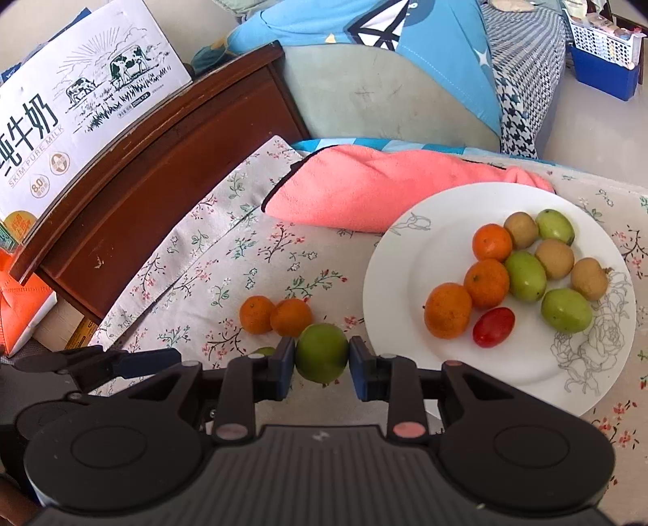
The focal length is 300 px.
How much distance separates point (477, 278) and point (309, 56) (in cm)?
38.2

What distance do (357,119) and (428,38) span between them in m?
0.184

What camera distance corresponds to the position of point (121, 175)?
30.1 centimetres

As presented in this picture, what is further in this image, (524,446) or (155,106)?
(155,106)

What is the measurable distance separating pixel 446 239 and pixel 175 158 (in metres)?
0.339

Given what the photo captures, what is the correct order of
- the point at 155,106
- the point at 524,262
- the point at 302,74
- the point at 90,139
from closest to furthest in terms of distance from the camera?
1. the point at 524,262
2. the point at 90,139
3. the point at 155,106
4. the point at 302,74

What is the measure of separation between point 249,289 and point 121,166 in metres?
0.222

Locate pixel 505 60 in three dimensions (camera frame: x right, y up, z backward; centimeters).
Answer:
(32.2, 36.6, -34.8)

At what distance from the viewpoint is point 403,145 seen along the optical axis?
361 millimetres

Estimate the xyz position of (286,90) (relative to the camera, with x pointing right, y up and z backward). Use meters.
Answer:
(-0.054, 0.300, -0.431)

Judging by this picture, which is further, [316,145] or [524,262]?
[316,145]

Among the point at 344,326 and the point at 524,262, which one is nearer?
the point at 524,262

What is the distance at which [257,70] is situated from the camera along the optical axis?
0.376 metres

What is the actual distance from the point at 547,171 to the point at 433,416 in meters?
0.267

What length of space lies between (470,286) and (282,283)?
0.163 meters

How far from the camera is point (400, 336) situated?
0.602ft

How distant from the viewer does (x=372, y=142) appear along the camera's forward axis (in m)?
0.393

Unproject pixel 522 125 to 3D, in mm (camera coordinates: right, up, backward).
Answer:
(291, 211, -322)

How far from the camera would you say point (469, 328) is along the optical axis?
0.570ft

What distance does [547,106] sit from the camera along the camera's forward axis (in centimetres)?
53.8

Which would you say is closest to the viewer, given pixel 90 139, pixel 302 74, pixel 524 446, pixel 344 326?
pixel 524 446

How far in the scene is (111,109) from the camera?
29.2cm

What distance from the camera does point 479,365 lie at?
0.515 feet
